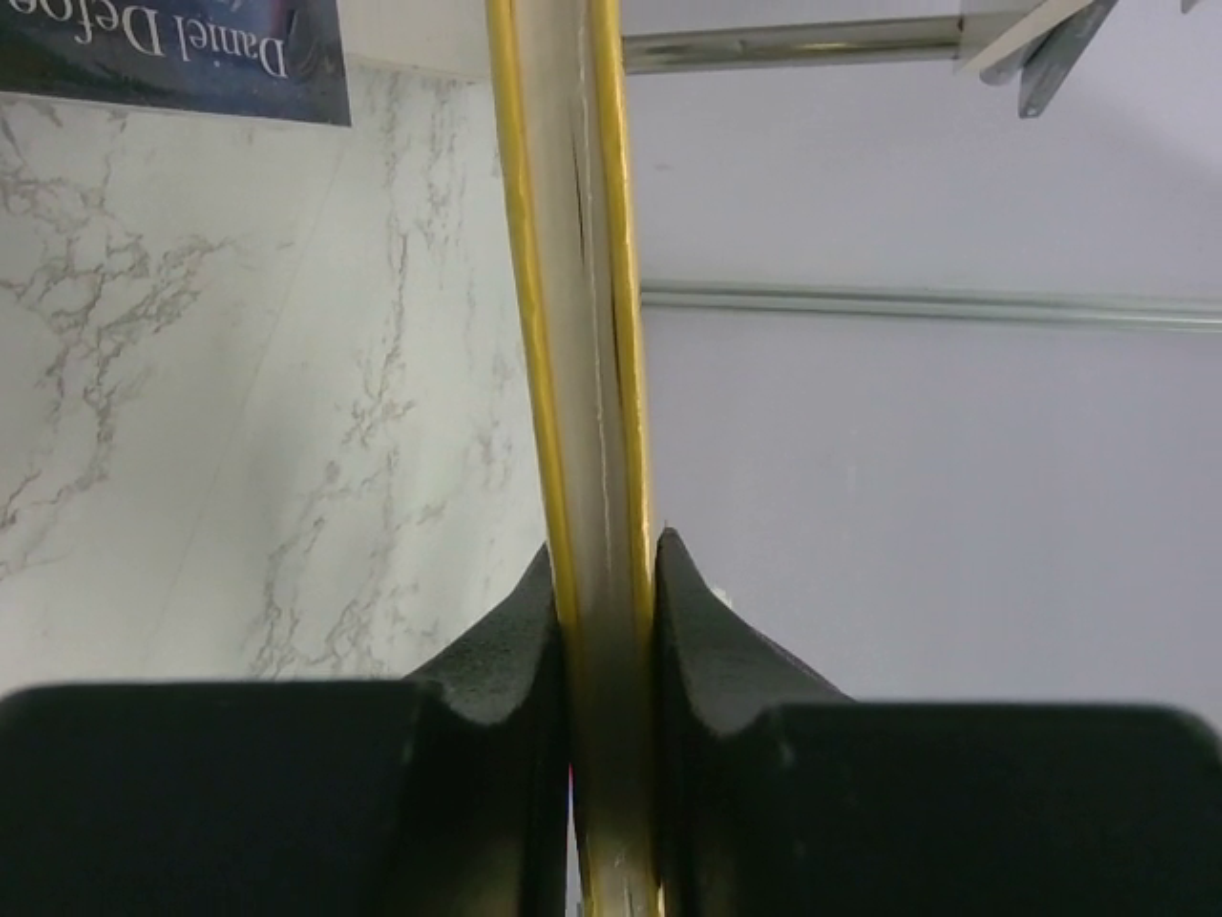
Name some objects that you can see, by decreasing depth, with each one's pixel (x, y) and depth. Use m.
- metal rod: [1117, 312], 0.831 m
- metal rod: [923, 39], 0.435 m
- dark blue book: [245, 58], 0.216 m

